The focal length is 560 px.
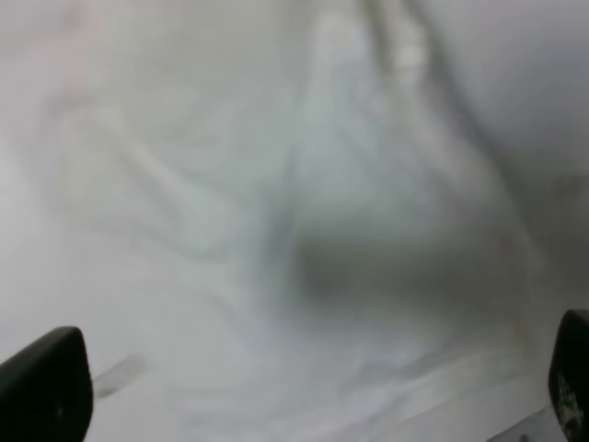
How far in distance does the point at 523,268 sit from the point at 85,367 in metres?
0.258

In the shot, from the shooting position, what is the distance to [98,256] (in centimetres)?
27.2

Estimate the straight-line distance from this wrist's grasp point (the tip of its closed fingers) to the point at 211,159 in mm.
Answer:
160

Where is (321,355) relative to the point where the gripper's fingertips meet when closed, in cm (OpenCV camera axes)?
(0.9, 4.1, 17.8)

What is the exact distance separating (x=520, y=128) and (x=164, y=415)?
0.239m

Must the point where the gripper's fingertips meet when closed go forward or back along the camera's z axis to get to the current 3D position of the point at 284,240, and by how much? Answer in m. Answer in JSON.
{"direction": "forward", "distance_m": 0.154}

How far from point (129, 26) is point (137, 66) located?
1.7 centimetres

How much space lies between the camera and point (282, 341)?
11.65 inches

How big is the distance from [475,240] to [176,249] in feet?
0.519

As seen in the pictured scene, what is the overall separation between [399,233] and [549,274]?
0.096m

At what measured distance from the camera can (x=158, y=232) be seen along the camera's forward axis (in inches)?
10.63

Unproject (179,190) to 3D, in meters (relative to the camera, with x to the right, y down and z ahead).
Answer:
(-0.057, -0.016, 0.265)

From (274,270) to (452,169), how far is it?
0.104m

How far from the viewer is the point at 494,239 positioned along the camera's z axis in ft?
1.004

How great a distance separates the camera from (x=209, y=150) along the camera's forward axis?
263mm

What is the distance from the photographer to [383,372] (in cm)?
31.1

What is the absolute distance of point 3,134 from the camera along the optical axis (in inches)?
9.96

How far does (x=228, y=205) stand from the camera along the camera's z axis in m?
0.269

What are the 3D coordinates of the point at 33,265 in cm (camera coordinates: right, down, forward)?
(-12.6, 1.9, 26.7)

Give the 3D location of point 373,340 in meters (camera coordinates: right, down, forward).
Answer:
(0.040, 0.063, 0.305)

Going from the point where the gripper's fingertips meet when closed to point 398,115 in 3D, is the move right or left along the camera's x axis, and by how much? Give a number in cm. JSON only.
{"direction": "right", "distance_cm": 4.5}

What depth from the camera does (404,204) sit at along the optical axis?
287mm
